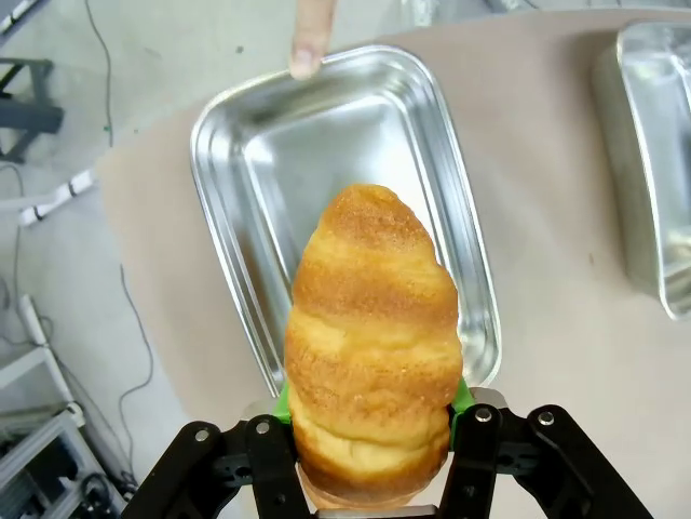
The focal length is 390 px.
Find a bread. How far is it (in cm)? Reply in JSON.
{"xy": [373, 335], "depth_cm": 9.8}
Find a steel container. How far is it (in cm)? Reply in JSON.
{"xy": [323, 162], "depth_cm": 22.9}
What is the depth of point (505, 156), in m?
0.223
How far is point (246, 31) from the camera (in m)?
1.029
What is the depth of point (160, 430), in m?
1.309
